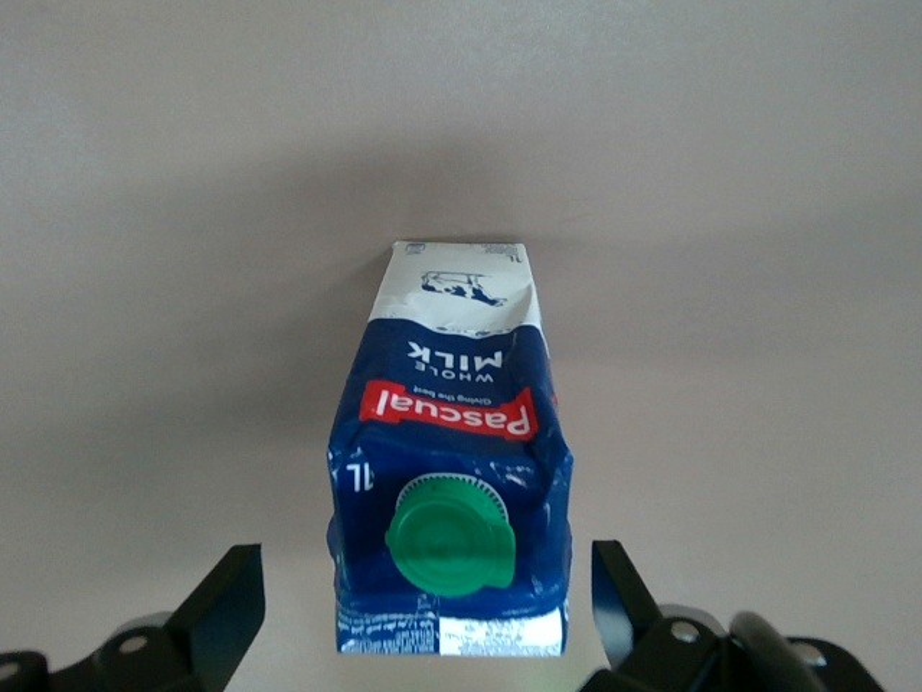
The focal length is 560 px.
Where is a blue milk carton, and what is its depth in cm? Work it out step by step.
Position in the image: (453, 460)
Opposite edges: (329, 449), (568, 449)
Apparent span = 568 - 329 = 239 px
True span: about 6.9 cm
Depth = focal length * true span / apparent span = 560 * 6.9 / 239 = 16.2 cm
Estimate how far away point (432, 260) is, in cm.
28.8
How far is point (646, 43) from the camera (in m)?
0.282
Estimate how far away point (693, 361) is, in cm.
35.8
